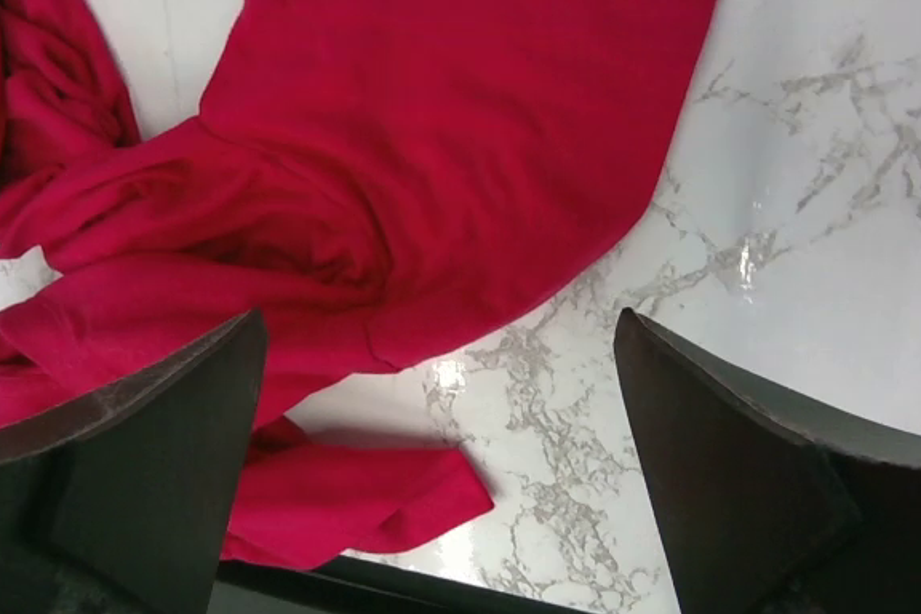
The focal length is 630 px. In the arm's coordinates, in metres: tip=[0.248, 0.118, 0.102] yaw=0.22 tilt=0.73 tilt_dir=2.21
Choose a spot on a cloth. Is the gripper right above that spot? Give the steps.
Cloth: at (429, 131)
Where the gripper would land: (516, 256)
Error right in the image: about -0.035 m
Error up in the image: about 0.044 m
Image right, in the arm's axes = (cos(yaw), sin(yaw)) = (cos(0.22), sin(0.22)) = (0.976, 0.218)
Image up, in the arm's axes = (-sin(yaw), cos(yaw)) = (-0.218, 0.976)
Move = error right * image right + error up * image up = -0.035 * (0.976, 0.218) + 0.044 * (-0.218, 0.976) = (-0.044, 0.035) m
New position = tip + move = (0.248, 0.118) + (-0.044, 0.035) = (0.204, 0.153) m
Length of the move = sqrt((-0.044)^2 + 0.035^2) = 0.056 m
Lined up (within 0.02 m)? 0.056 >= 0.02, so no
